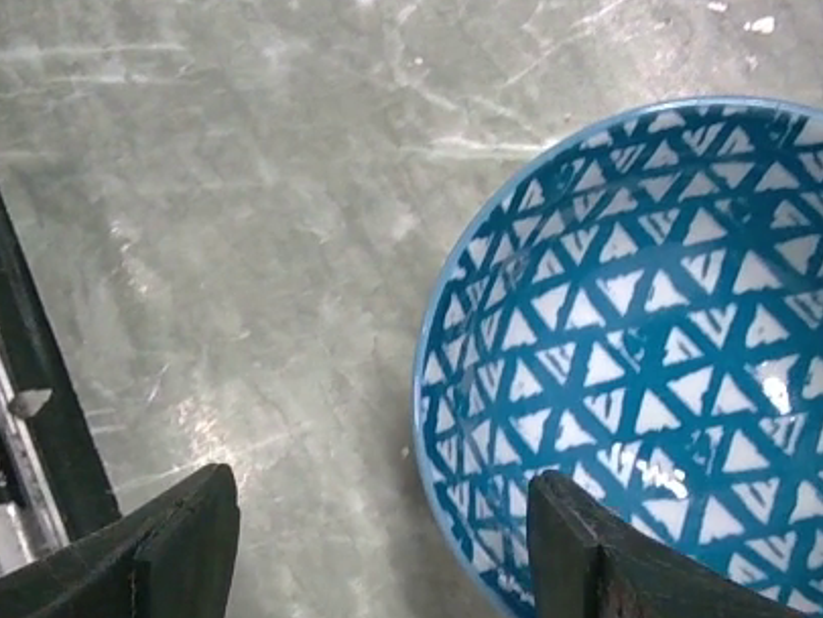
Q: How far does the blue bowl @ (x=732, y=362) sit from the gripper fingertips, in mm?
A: 96 mm
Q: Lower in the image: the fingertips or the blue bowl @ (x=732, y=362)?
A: the fingertips
